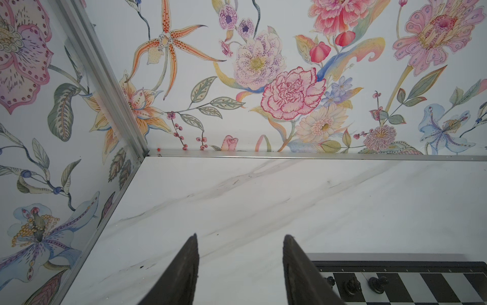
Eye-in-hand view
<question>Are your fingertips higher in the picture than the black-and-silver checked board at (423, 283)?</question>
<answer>Yes.</answer>
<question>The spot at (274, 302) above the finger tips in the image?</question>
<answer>No.</answer>
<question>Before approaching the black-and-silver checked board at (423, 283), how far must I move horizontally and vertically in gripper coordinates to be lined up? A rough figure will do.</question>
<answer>You'd move 29cm right and 21cm down.</answer>
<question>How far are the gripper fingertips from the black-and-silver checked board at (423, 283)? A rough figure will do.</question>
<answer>Distance is 37cm.</answer>
